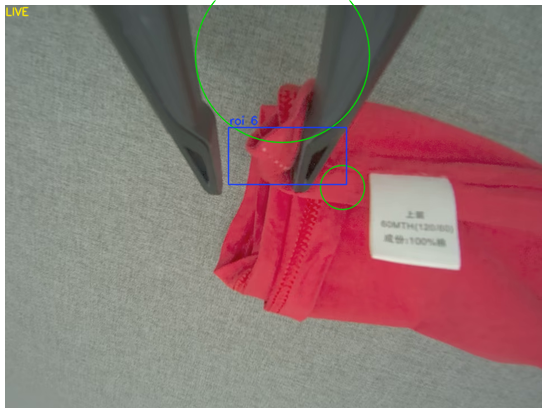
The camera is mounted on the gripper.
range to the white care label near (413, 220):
93 millimeters
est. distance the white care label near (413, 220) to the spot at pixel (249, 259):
77 millimeters
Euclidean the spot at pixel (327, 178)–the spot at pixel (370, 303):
78 millimeters
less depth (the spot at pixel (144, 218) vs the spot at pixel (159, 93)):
the spot at pixel (159, 93)
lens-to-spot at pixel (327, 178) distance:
112 millimeters
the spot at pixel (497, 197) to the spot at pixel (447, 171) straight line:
26 millimeters
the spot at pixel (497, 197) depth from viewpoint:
115 millimeters
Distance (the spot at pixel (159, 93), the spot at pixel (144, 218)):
102 millimeters
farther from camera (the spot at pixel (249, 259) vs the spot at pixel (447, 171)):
the spot at pixel (249, 259)
